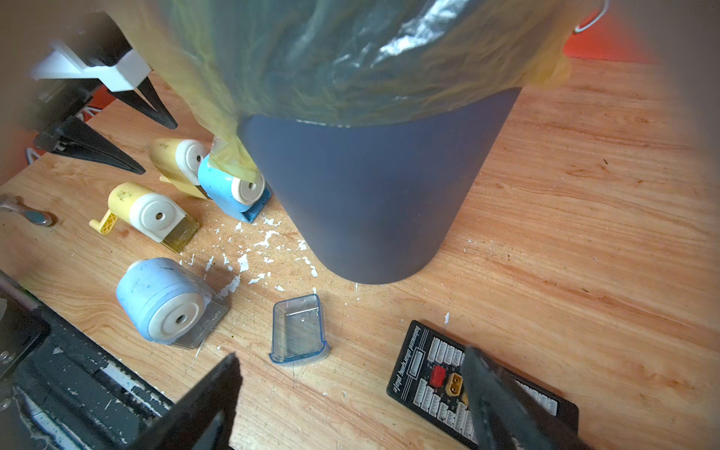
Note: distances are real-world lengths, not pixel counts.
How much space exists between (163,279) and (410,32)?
271 mm

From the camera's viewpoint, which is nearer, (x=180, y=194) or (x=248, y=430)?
(x=248, y=430)

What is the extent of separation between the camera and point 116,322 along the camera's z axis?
0.31 m

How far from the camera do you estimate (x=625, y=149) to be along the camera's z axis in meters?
0.36

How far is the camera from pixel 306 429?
0.768 feet

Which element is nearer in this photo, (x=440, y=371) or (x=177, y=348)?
(x=440, y=371)

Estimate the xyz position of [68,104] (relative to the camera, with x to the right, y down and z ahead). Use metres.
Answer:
(-0.277, -0.104, 0.245)

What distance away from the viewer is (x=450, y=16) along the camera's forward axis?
0.248ft

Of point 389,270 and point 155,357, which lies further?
point 155,357

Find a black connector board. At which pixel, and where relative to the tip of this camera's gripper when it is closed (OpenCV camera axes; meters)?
(428, 370), offset (0.070, 0.079, 0.137)

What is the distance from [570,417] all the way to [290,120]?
0.29 metres

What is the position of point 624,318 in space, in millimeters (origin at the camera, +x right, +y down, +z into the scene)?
(272, 93, 251)

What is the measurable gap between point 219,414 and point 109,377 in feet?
1.05

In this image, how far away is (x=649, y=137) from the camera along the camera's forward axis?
36.2 centimetres

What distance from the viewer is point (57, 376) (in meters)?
0.28

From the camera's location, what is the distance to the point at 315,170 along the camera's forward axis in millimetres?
140

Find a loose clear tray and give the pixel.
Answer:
[299, 334]

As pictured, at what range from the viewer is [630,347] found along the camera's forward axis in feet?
0.78

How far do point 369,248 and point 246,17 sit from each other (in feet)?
0.54
